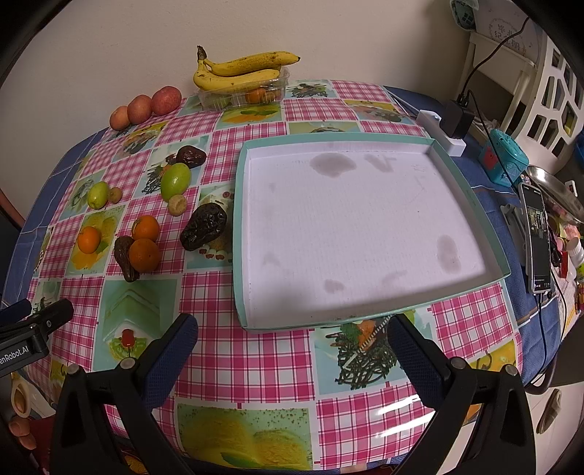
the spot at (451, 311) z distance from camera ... 176 millimeters
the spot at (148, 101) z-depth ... 370 millimeters
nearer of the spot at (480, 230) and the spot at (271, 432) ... The spot at (271, 432)
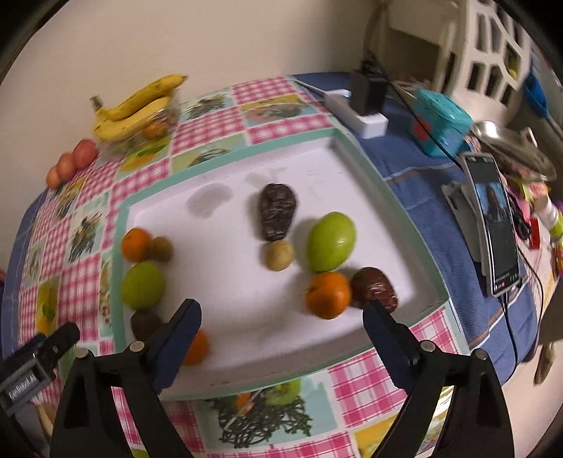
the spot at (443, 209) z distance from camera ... 195 millimeters
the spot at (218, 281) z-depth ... 187 millimeters
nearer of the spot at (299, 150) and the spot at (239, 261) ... The spot at (239, 261)
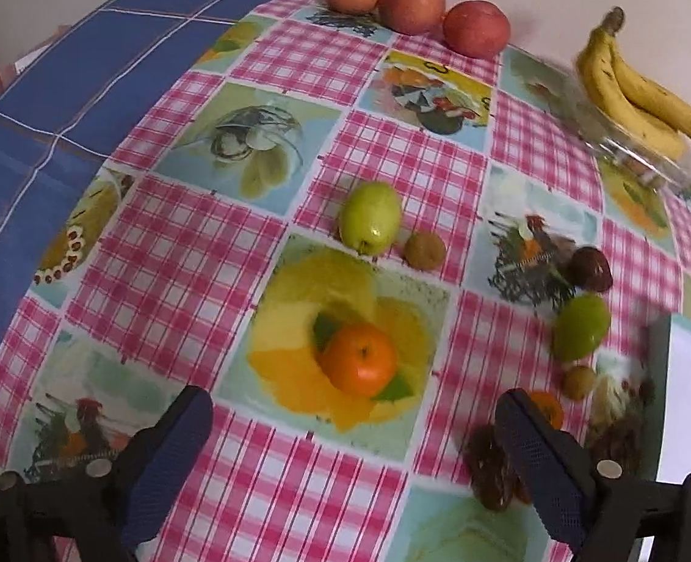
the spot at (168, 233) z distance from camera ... 230 millimeters
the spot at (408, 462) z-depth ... 193 millimeters
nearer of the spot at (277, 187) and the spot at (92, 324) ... The spot at (92, 324)
